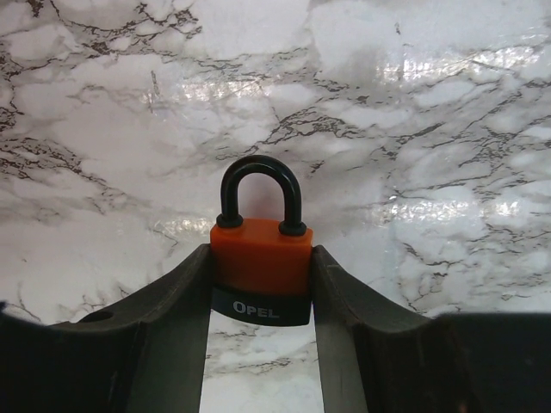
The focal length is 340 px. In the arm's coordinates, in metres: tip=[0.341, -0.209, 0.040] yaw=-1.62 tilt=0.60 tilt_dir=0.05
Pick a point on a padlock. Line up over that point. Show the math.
Padlock: at (261, 254)
Going straight down, the gripper lands at: (263, 253)
Offset right in the image ≈ 0.001 m
Offset up in the image ≈ 0.006 m
Image right, in the arm's axes = (cos(yaw), sin(yaw)) = (cos(-1.62), sin(-1.62)) = (-0.049, -0.999)
Image up, in the arm's axes = (-sin(yaw), cos(yaw)) = (0.999, -0.049)
Move = offset right · image right + offset up · image up = 0.001 · (-0.049, -0.999) + 0.006 · (0.999, -0.049) = (0.006, -0.001) m
Target = tip + move = (0.341, -0.209) + (0.006, -0.001) = (0.347, -0.210) m
Distance to move = √(0.006² + (-0.001)²) = 0.006 m
Lined up to begin with (within 0.02 m)? 0.006 < 0.02, so yes
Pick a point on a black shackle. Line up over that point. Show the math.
Black shackle: at (253, 163)
Going straight down, the gripper lands at: (263, 253)
Offset right in the image ≈ -0.002 m
Offset up in the image ≈ 0.041 m
Image right, in the arm's axes = (cos(yaw), sin(yaw)) = (cos(-1.62), sin(-1.62)) = (-0.049, -0.999)
Image up, in the arm's axes = (-sin(yaw), cos(yaw)) = (0.999, -0.049)
Move = offset right · image right + offset up · image up = -0.002 · (-0.049, -0.999) + 0.041 · (0.999, -0.049) = (0.041, 0.000) m
Target = tip + move = (0.341, -0.209) + (0.041, 0.000) = (0.382, -0.209) m
Distance to move = √(0.041² + 0.000²) = 0.041 m
Lined up to begin with (within 0.02 m)? 0.041 ≥ 0.02, so no
